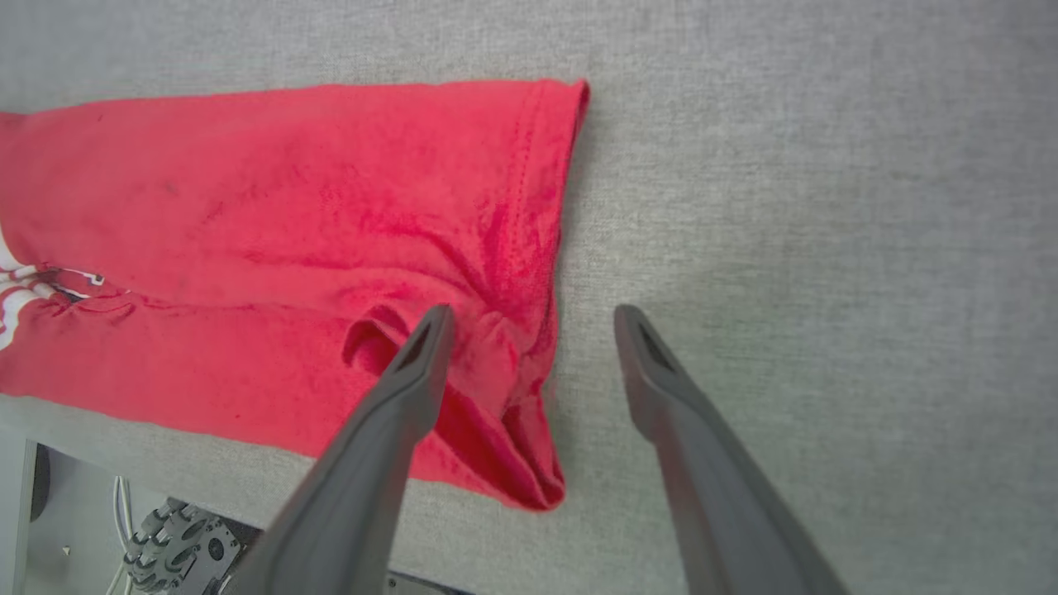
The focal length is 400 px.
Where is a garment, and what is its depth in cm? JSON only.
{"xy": [289, 207], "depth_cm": 15.5}
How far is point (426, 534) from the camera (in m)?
0.158
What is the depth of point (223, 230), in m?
0.165
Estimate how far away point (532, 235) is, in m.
0.126
